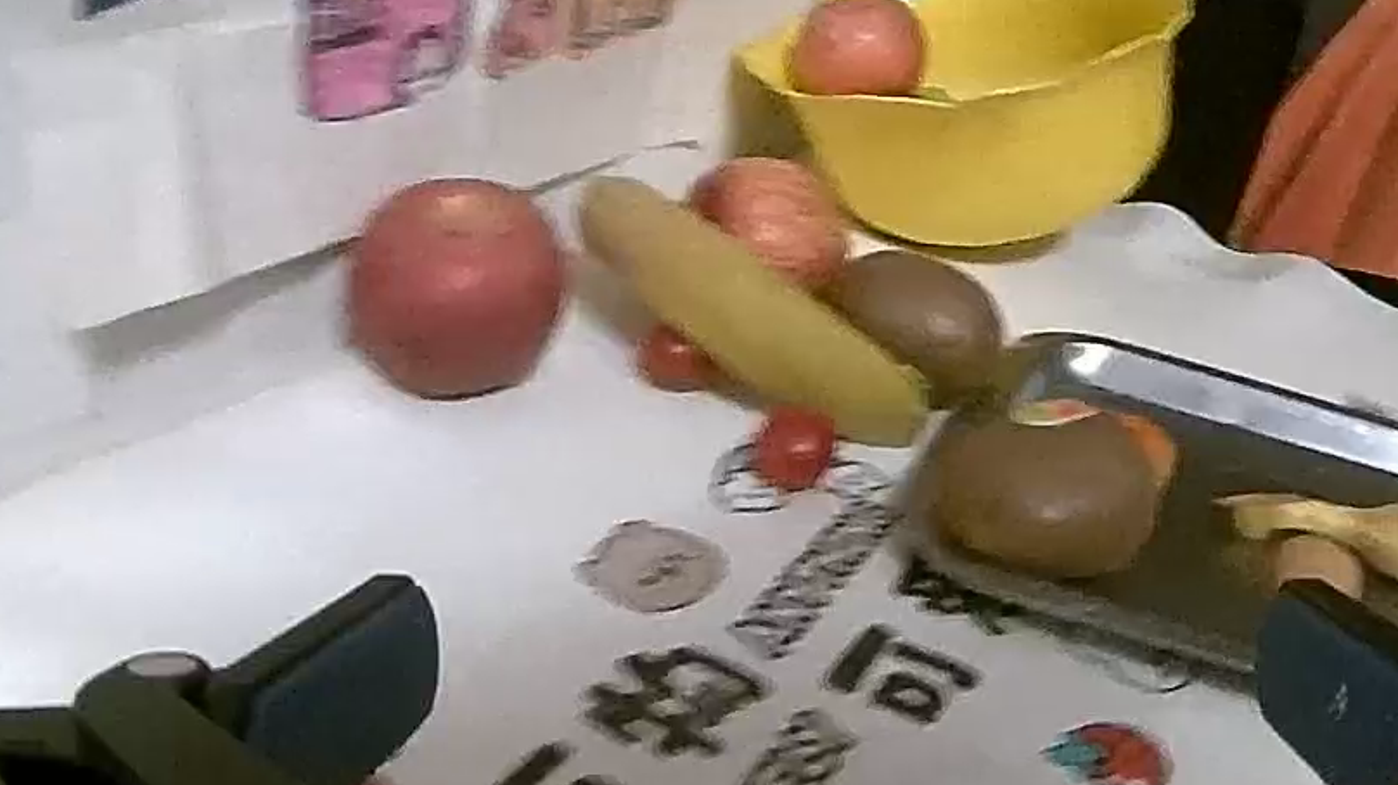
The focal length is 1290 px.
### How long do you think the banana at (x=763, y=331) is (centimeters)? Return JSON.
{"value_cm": 13.5}

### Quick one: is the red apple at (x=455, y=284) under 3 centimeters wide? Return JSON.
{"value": false}

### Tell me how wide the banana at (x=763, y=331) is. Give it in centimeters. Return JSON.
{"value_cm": 3.4}

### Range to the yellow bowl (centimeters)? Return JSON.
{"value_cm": 52.3}

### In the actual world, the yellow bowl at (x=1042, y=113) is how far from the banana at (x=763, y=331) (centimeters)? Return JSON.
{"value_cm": 18.7}

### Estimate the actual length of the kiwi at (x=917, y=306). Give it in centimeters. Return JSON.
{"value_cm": 6.1}

